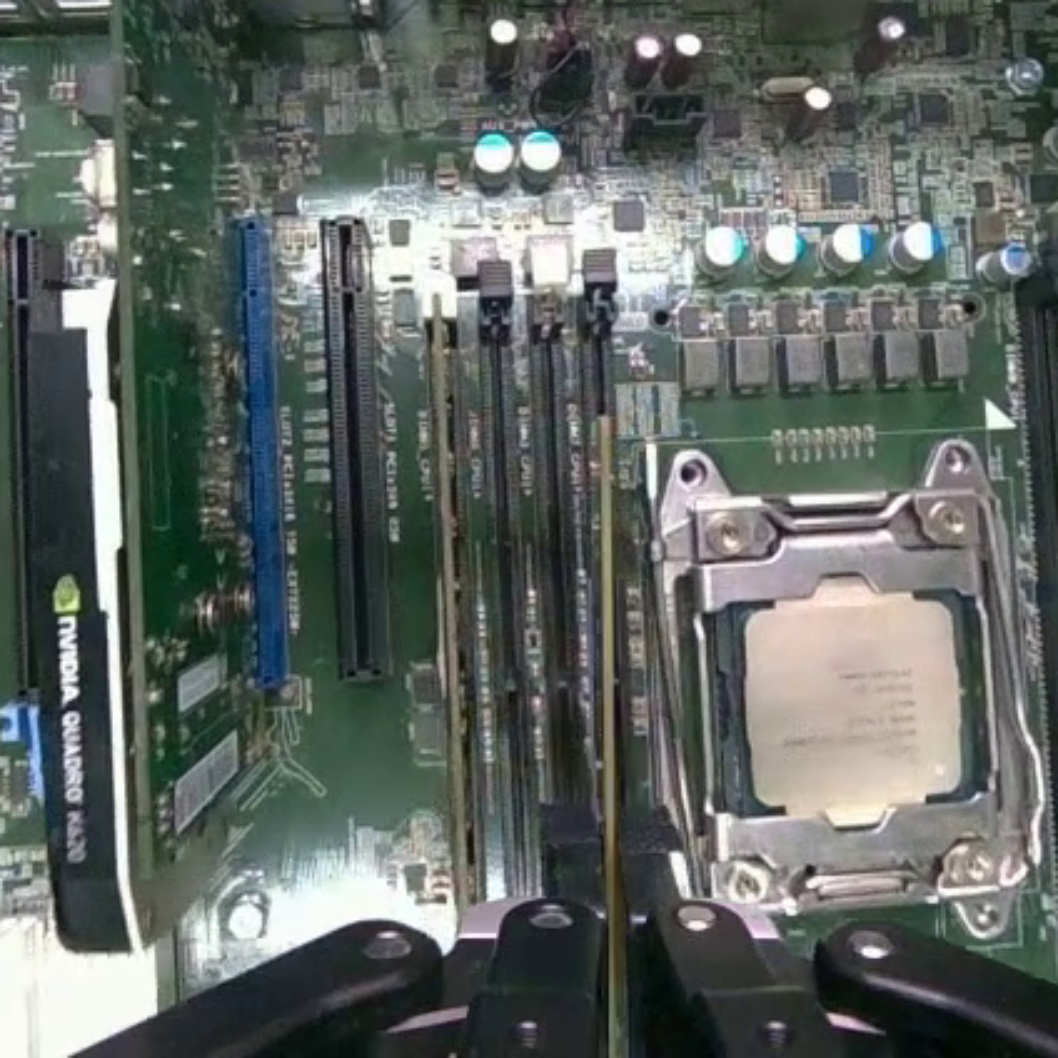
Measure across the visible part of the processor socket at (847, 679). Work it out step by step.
Physical size ≈ 8.3 cm
Edges: (842, 496), (855, 908)
Size in pixels = √((855 - 842)² + (908 - 496)²) = 412 px
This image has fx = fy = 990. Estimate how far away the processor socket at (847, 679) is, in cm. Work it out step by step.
Depth = focal length × physical size / size in pixels = 990 × 8.3 / 412 = 19.9 cm
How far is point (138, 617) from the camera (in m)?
0.127
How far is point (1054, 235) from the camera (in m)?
0.205
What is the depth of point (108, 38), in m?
0.200
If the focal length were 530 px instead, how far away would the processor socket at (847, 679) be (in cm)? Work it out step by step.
Depth = focal length × physical size / size in pixels = 530 × 8.3 / 412 = 10.7 cm
